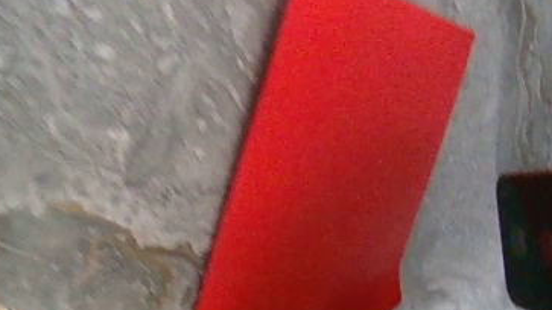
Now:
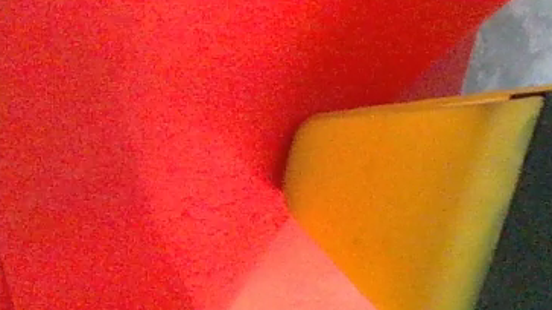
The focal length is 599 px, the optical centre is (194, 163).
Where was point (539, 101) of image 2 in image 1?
moved
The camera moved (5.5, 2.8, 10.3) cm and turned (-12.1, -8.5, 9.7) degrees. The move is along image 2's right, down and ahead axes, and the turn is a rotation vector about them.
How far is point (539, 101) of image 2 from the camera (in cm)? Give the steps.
Same point in image 1: it moved, so can't triangulate
Estimated depth ≈ 6.6 cm
